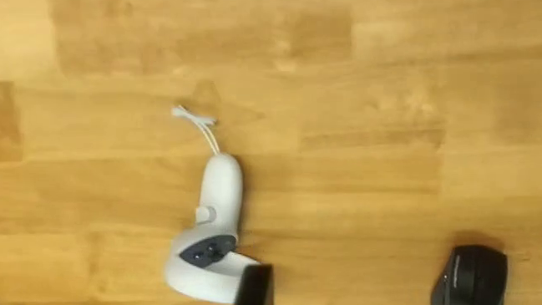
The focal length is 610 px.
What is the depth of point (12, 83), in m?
0.584
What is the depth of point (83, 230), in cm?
62.6
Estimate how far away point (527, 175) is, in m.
0.578
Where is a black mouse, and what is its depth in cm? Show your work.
Pixel: (470, 287)
Opposite edges: (434, 287), (503, 297)
Span in pixels = sqrt((503 - 434)^2 + (297 - 287)^2) = 70 px
Physical span ≈ 6.7 cm
Distance from the camera = focal length * physical span / span in pixels = 610 * 6.7 / 70 = 58.4 cm
